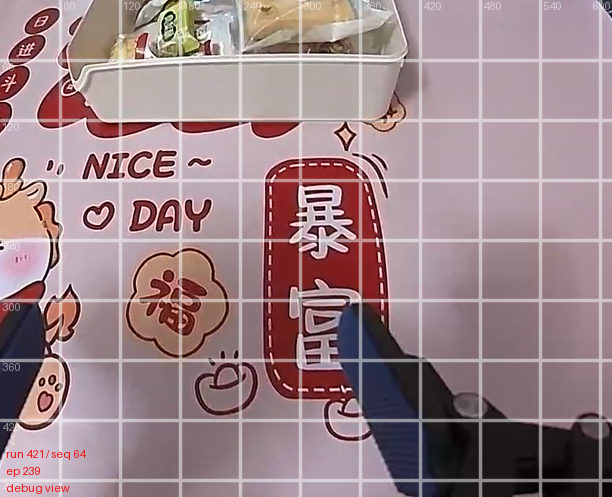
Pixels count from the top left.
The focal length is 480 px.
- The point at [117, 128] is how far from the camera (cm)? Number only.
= 44.0
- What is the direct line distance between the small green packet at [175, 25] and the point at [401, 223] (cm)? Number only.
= 29.0
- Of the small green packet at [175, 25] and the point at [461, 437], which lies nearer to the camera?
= point at [461, 437]
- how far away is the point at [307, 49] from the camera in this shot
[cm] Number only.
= 41.0
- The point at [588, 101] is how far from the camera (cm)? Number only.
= 46.7
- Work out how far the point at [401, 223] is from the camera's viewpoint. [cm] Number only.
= 39.4
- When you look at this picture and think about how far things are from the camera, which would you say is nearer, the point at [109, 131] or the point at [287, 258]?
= point at [287, 258]
